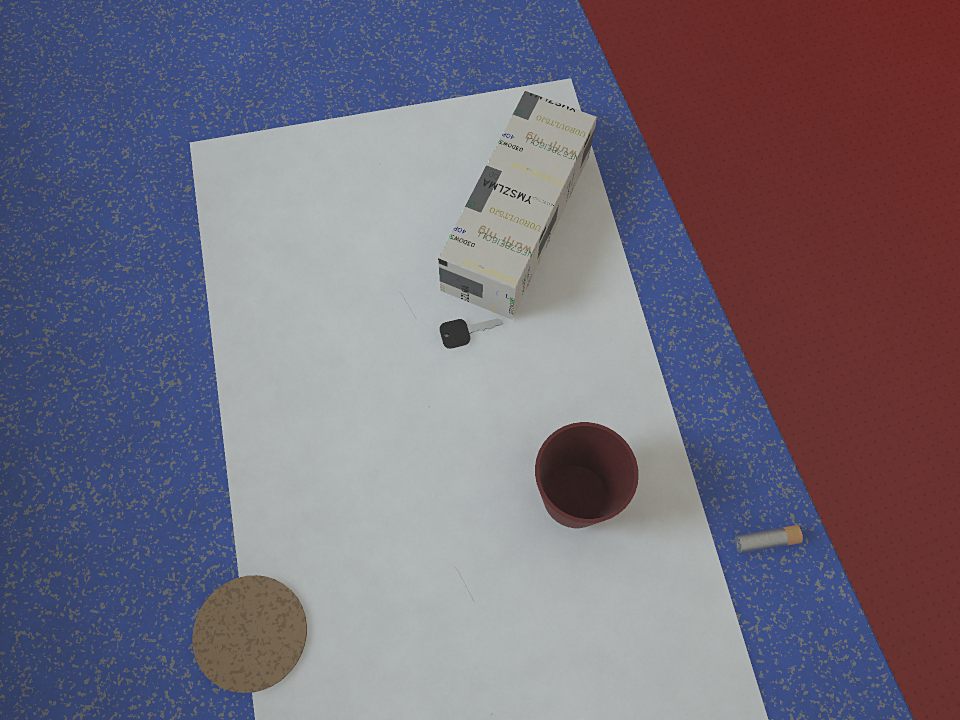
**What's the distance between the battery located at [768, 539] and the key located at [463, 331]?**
Around 29.9 centimetres.

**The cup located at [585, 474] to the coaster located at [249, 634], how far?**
Around 28.7 centimetres.

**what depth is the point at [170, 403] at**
Around 75.5 centimetres.

